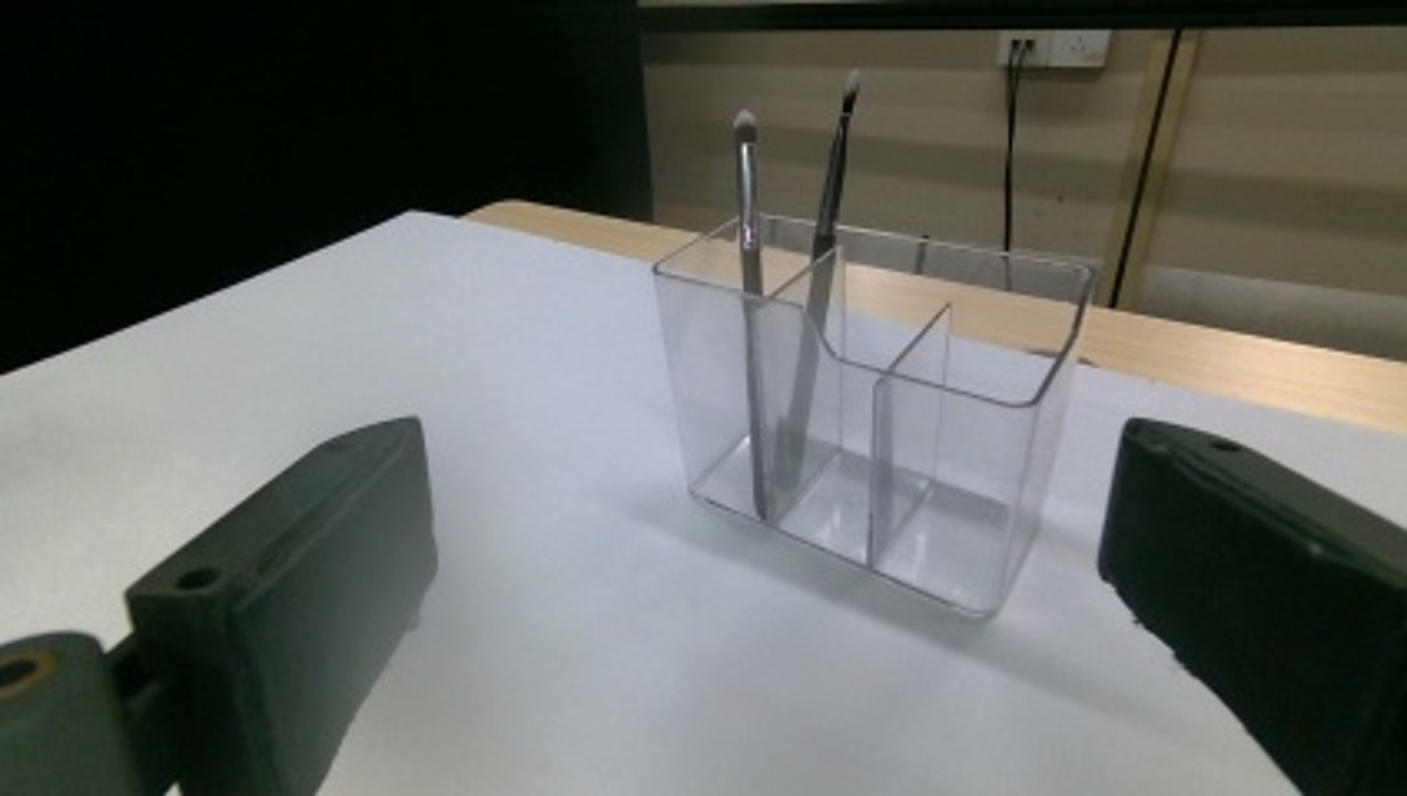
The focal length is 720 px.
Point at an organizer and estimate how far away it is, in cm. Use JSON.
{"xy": [871, 379], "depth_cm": 20.9}
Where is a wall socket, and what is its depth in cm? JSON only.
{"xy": [1063, 48], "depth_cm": 120.4}
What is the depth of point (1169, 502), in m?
0.081
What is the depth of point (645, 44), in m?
1.652
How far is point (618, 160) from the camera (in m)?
1.424
